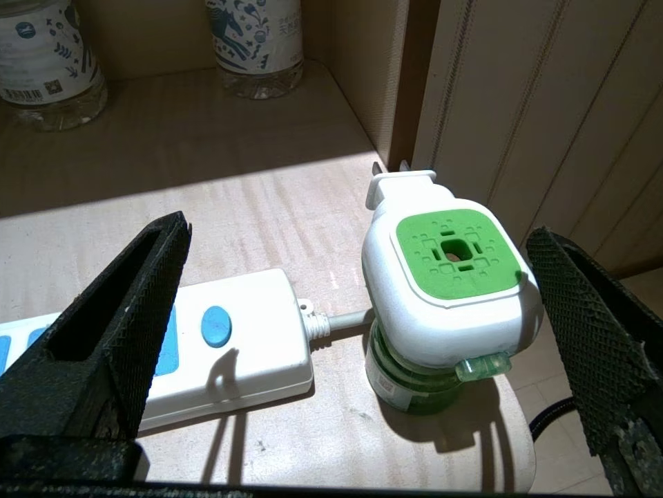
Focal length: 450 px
| camera distance point (434, 454) minus point (494, 241) | 4 cm |
| camera distance point (271, 32) minus point (41, 321) | 13 cm |
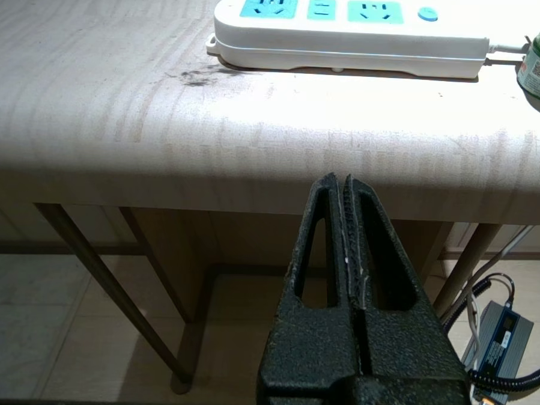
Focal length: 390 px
| camera distance point (250, 326) minus point (304, 161) | 67 cm |
| camera distance point (66, 304) minus point (231, 369) | 13 cm |
